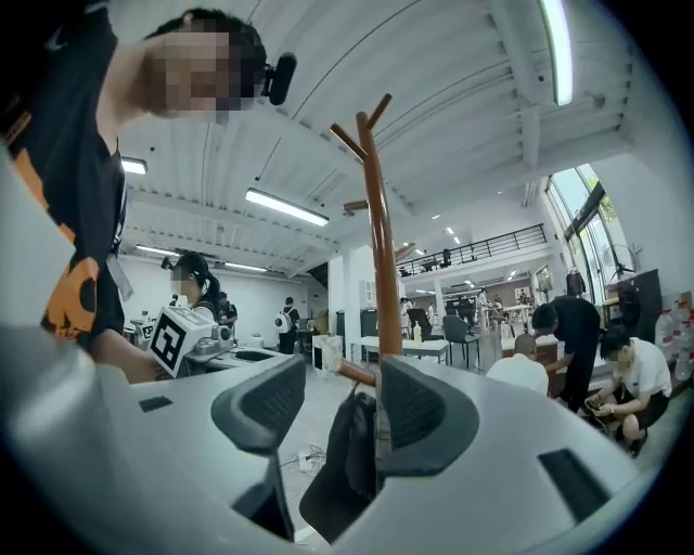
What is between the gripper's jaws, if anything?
A brown wooden stand with short branching pegs, like a coat rack, is between the jaws.
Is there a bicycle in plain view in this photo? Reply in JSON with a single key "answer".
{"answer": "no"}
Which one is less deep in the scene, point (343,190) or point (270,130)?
point (270,130)
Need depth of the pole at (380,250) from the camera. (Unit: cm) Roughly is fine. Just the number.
23
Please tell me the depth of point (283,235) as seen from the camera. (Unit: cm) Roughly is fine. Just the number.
306
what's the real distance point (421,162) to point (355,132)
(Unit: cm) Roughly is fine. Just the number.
87
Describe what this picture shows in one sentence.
A fisheye view from a gripper shows a brown wooden stand with pegs in a large white workspace, with several people around, including one close by at the left and others crouching or bending at the right.
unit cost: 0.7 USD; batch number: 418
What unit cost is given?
0.7 USD
